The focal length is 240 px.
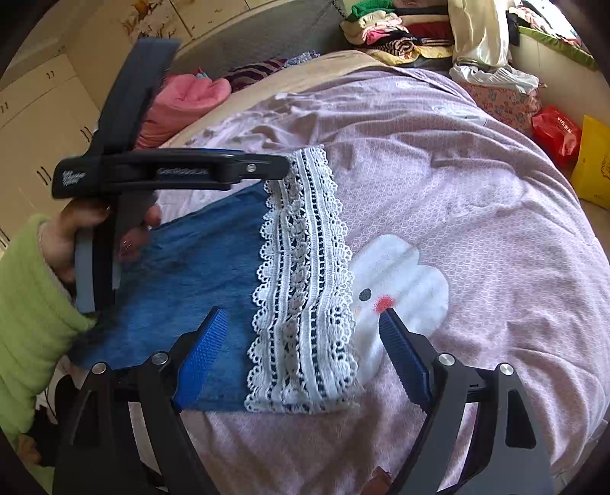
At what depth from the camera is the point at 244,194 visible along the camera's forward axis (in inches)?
8.94

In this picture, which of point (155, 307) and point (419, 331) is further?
point (155, 307)

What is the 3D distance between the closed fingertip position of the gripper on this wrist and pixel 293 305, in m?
0.012

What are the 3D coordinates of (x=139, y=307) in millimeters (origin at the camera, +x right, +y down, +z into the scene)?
(-167, 59, 192)

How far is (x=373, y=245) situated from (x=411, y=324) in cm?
6.1

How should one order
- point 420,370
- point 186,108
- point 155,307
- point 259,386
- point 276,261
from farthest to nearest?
1. point 186,108
2. point 155,307
3. point 276,261
4. point 259,386
5. point 420,370

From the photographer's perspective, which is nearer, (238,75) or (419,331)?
(419,331)

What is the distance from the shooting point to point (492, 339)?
3.56 inches

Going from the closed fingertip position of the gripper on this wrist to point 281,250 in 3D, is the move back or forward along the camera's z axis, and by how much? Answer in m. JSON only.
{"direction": "forward", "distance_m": 0.039}

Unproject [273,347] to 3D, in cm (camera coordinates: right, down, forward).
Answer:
(-1.7, 5.7, 12.9)

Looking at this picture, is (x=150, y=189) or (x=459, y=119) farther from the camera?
(x=459, y=119)

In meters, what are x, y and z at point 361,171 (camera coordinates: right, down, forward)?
(0.054, -0.073, 0.203)

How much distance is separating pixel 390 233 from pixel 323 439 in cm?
13.9

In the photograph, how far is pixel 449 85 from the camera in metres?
0.328

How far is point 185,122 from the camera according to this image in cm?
109.0

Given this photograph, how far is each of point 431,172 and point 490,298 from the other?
132mm

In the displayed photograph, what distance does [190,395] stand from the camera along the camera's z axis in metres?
0.065

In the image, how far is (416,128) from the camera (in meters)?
0.207

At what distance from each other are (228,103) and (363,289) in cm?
124.9

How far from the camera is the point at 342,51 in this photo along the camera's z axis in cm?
114.0

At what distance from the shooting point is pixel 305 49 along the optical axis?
136.4 centimetres

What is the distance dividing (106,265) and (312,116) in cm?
32.3

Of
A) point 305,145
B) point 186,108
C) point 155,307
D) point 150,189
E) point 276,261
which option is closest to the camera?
point 150,189

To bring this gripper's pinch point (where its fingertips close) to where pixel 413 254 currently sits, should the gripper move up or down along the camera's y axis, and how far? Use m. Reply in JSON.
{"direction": "up", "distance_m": 0.034}

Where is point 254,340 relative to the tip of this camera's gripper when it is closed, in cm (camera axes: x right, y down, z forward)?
(-3.3, 2.3, 1.4)

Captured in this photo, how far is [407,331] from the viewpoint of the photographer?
8.6cm

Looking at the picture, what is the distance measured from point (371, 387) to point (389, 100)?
360 mm
